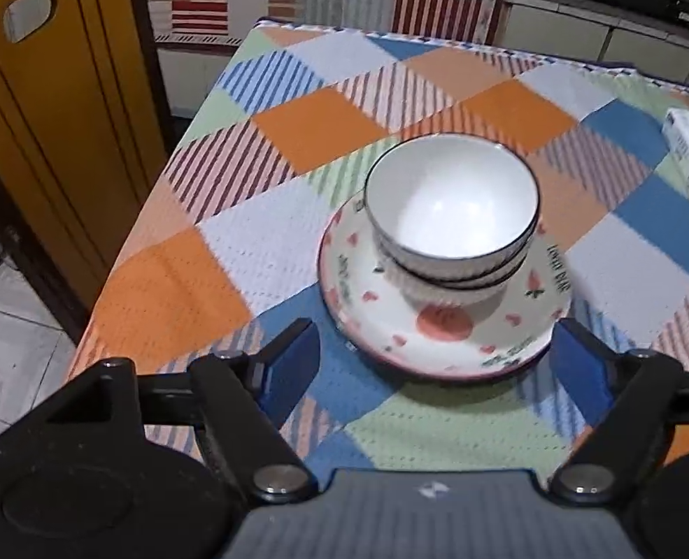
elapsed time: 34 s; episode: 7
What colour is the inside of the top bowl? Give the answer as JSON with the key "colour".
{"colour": "white"}
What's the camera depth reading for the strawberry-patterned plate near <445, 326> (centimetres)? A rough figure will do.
~40 centimetres
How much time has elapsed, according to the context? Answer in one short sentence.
The elapsed time is 34 s.
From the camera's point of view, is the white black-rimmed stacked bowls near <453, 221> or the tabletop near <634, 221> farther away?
The tabletop
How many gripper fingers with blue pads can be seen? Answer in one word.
Two
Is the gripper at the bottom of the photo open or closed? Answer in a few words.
It is open
